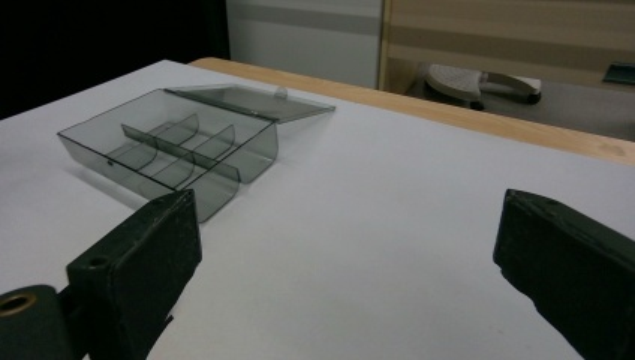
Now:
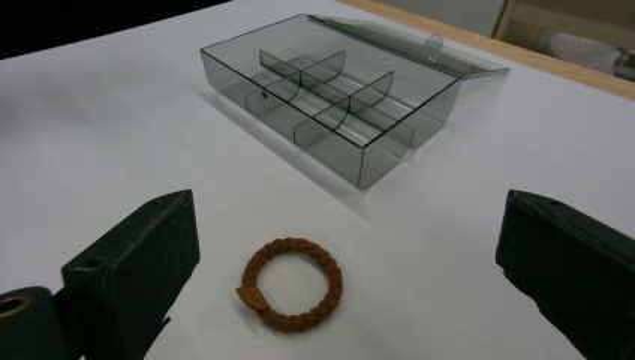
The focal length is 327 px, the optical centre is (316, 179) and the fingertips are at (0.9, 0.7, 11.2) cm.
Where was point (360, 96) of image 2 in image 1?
[203, 150]
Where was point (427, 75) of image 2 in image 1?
[254, 124]
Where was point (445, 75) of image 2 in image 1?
[264, 122]
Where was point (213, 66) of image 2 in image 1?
[71, 146]
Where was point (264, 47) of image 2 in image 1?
[127, 120]
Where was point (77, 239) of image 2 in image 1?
out of view
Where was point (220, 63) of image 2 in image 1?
[75, 143]
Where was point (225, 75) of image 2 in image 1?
[82, 152]
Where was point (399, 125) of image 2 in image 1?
[217, 166]
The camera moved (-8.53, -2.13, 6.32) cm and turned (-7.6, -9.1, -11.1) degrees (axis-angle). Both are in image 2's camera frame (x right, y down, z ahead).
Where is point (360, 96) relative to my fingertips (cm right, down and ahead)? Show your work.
Same point in image 1: (203, 150)
Lens distortion: small
Without the rotation = (203, 150) rotated by (7.6, 9.1, 11.1) degrees = (268, 92)
Parallax in x = 268 - 360 = -92 px
Pixels from centre = 268 - 316 = -48 px
Depth = (focal length · move right - pixels from centre · move ahead) / parallax = (327 · (-8.53) - (-48) · 6.32) / (-92) = (-2789.31 - (-303.36)) / (-92) = -2485.95 / (-92) = 27.0 cm
Right of the camera = (x - centre x) · depth / focal length = (360 - 316) · 27.0 / 327 = 3.6 cm
Down from the camera = (y - centre y) · depth / focal length = (96 - 179) · 27.0 / 327 = -6.9 cm
Offset = (right, down, depth) - fingertips = (3.6, -6.9, 27.0) - (0.9, 0.7, 11.2) = (2.7, -7.6, 15.8) cm
Between the fingers? no
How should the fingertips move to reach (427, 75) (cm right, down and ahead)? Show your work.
Same point in image 1: (254, 124)
Lens distortion: small
Without the rotation = (254, 124) rotated by (7.6, 9.1, 11.1) degrees = (321, 73)
Parallax in x = 321 - 427 = -106 px
Pixels from centre = 321 - 316 = 5 px
Depth = (focal length · move right - pixels from centre · move ahead) / parallax = (327 · (-8.53) - 5 · 6.32) / (-106) = (-2789.31 - 31.6) / (-106) = -2820.91 / (-106) = 26.6 cm
Right of the camera = (x - centre x) · depth / focal length = (427 - 316) · 26.6 / 327 = 9.0 cm
Down from the camera = (y - centre y) · depth / focal length = (75 - 179) · 26.6 / 327 = -8.5 cm
Offset = (right, down, depth) - fingertips = (9.0, -8.5, 26.6) - (0.9, 0.7, 11.2) = (8.1, -9.2, 15.4) cm
Between the fingers? no
